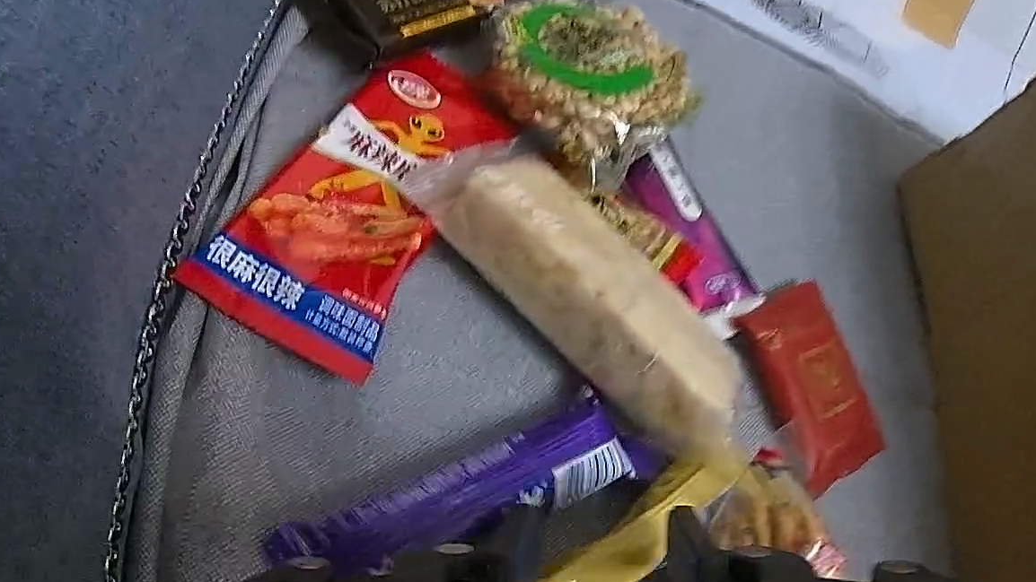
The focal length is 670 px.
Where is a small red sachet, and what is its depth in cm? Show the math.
Location: (813, 381)
Endpoints: (765, 293), (853, 472)
Apparent span = √((853 − 765)² + (472 − 293)²) = 199 px
Actual span ≈ 8.2 cm
Depth = focal length × actual span / apparent span = 670 × 8.2 / 199 = 27.6 cm
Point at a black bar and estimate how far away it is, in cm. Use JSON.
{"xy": [409, 0], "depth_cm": 22.7}
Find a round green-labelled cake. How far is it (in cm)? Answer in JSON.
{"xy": [593, 72], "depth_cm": 23.2}
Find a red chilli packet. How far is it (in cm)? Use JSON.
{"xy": [338, 220], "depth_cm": 19.3}
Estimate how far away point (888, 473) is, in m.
0.275
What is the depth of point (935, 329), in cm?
31.9
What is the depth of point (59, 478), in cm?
9.0
